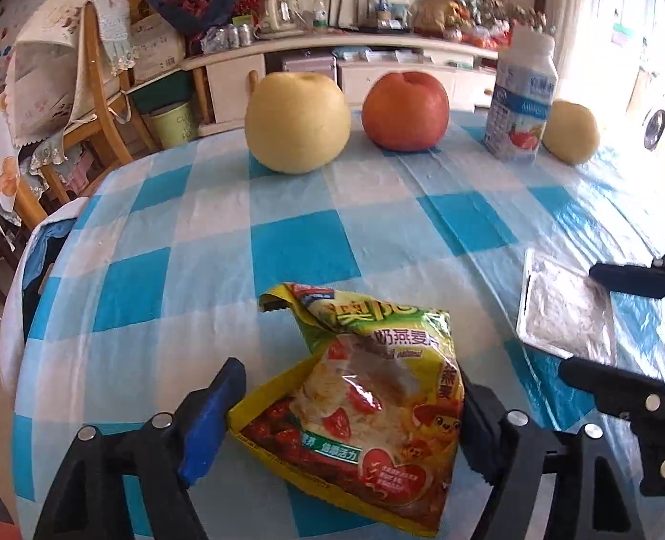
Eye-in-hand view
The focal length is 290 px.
distant one of pixel (x=465, y=188), pixel (x=480, y=320) ... Pixel (x=465, y=188)
pixel (x=221, y=466) depth (from camera) ... 9.3 cm
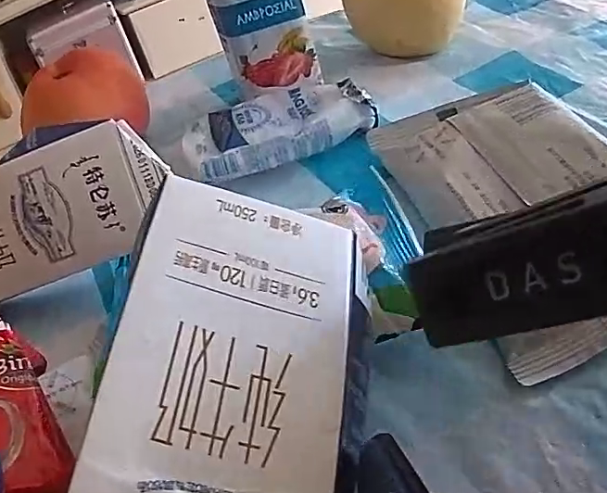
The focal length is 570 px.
distant one of pixel (x=525, y=444), pixel (x=417, y=138) ... Pixel (x=417, y=138)
pixel (x=169, y=5) depth (from camera) ... 124.9 cm
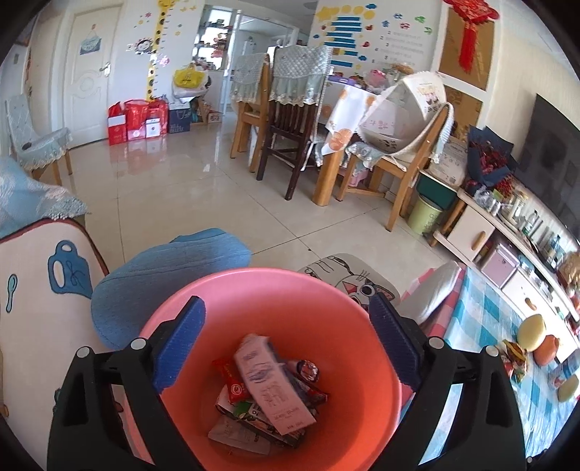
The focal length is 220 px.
distant one of pixel (x=371, y=220), pixel (x=241, y=418) ... Pixel (x=371, y=220)
pixel (x=107, y=178) depth (from camera) ... 124.3 cm
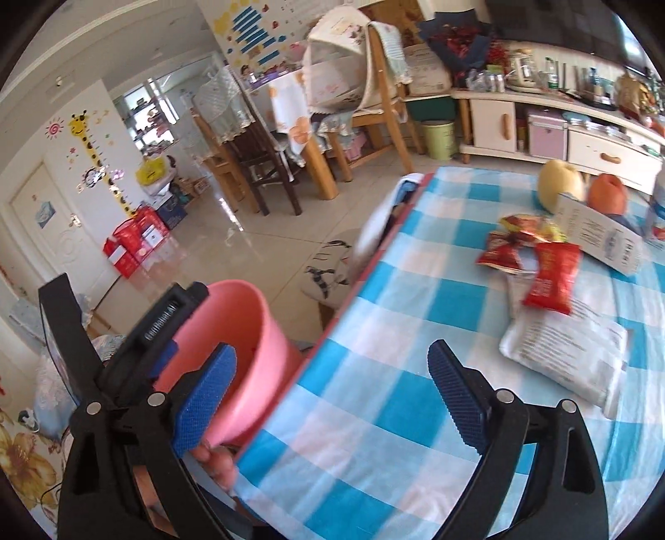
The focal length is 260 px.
distant one of pixel (x=547, y=195), pixel (x=542, y=294) ... Pixel (x=547, y=195)
pixel (x=290, y=134) depth (from camera) ... 114.8 cm
